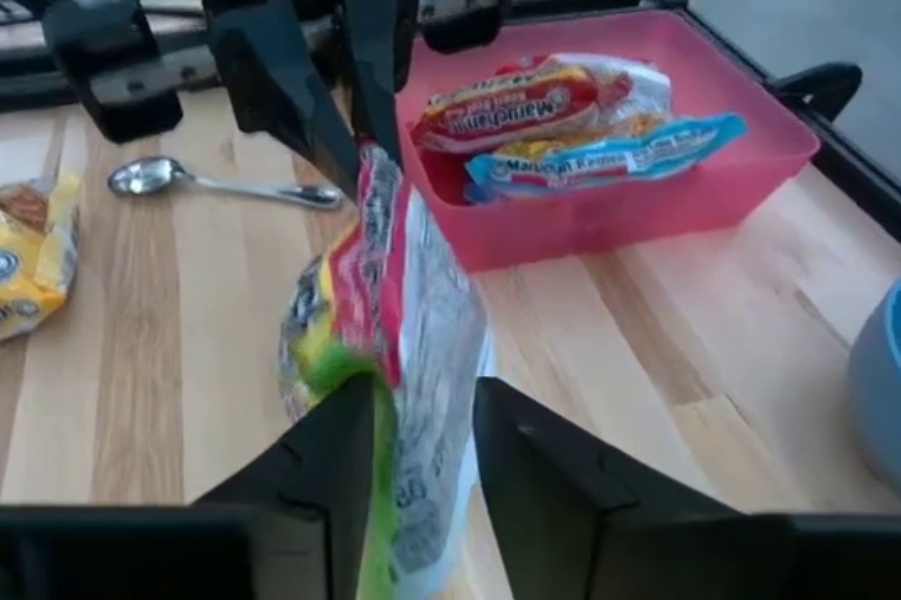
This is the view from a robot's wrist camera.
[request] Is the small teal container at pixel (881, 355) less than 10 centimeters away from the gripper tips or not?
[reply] no
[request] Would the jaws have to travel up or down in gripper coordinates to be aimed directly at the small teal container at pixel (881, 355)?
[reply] down
